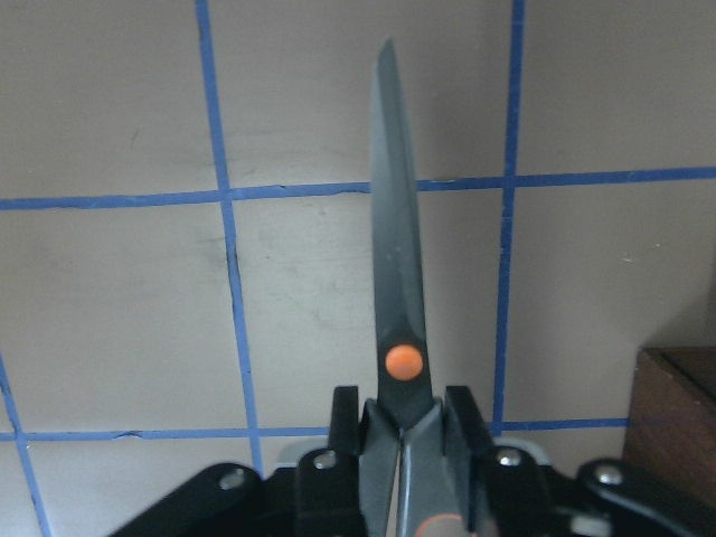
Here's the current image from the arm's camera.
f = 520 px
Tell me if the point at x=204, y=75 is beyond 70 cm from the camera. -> No
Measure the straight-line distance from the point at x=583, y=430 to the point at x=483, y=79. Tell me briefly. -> Approximately 34.2 cm.
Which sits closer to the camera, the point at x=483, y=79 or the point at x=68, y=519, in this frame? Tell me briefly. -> The point at x=483, y=79.
